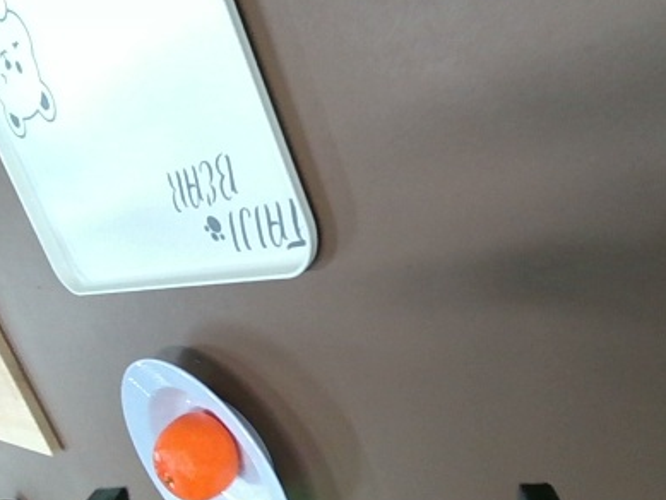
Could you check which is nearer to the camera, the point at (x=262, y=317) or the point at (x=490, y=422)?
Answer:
The point at (x=490, y=422).
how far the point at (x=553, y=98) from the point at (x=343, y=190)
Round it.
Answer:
Around 14cm.
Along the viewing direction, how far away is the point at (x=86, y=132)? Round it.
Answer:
Around 54cm.
